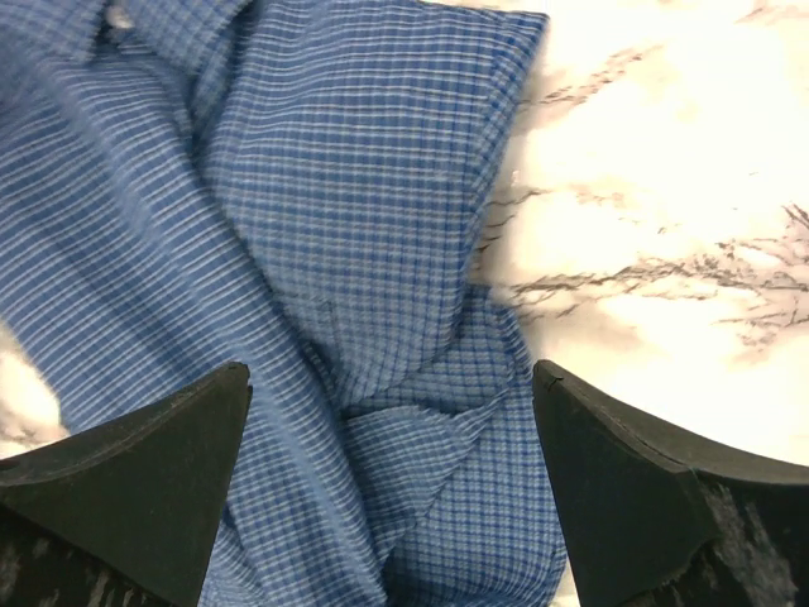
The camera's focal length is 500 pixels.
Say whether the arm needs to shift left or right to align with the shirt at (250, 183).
left

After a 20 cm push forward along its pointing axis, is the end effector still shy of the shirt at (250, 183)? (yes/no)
no

